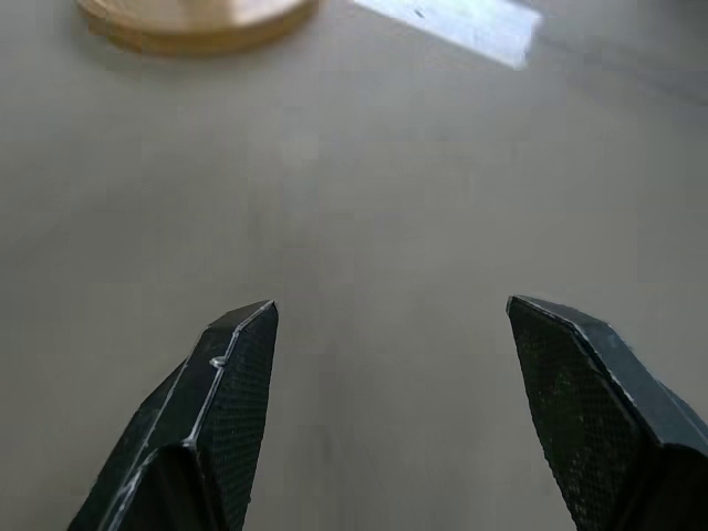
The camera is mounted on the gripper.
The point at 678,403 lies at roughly 60 mm from the camera.
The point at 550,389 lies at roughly 82 mm from the camera.
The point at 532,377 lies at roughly 91 mm from the camera.
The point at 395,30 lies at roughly 273 mm from the camera.
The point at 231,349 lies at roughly 73 mm from the camera.
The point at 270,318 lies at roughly 97 mm from the camera.
